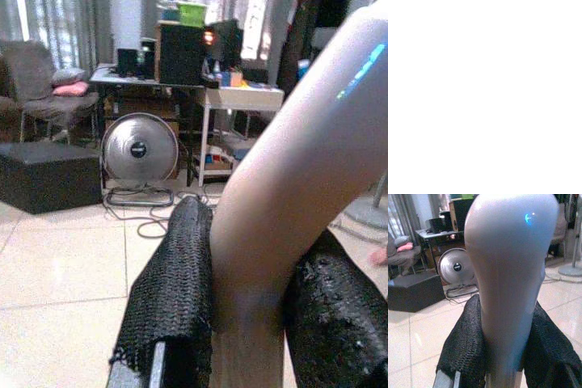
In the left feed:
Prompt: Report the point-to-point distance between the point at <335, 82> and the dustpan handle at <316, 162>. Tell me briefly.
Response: Looks like 1.5 cm.

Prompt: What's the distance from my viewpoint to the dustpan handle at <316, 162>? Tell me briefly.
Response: Roughly 5.9 cm.

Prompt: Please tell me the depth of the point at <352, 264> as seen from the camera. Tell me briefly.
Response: Maybe 6.4 cm.

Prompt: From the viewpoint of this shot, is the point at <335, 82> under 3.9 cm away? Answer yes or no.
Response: No

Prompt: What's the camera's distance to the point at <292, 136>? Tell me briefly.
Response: Depth: 6.0 cm.

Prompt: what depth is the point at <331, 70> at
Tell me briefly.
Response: Roughly 6.0 cm.

